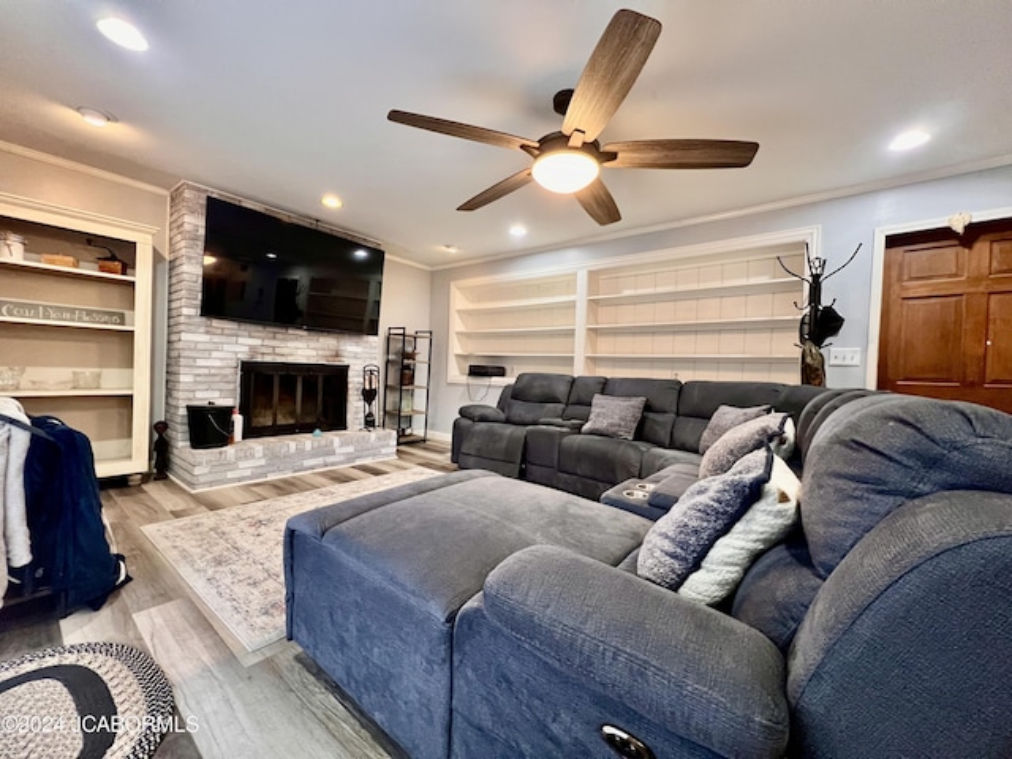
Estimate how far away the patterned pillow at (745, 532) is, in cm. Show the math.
Endpoints: (793, 471), (700, 604)
Real size ≈ 35.3 cm
Size in pixels = √((793 - 700)² + (604 - 471)²) = 162 px
Focal length ≈ 410 px
Distance from the camera = focal length × real size / size in pixels = 410 × 35.3 / 162 = 89.3 cm
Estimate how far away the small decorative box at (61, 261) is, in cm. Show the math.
Endpoints: (41, 257), (78, 263)
Real size ≈ 27.5 cm
Size in pixels = √((78 - 41)² + (263 - 257)²) = 37 px
Distance from the camera = focal length × real size / size in pixels = 410 × 27.5 / 37 = 304.7 cm
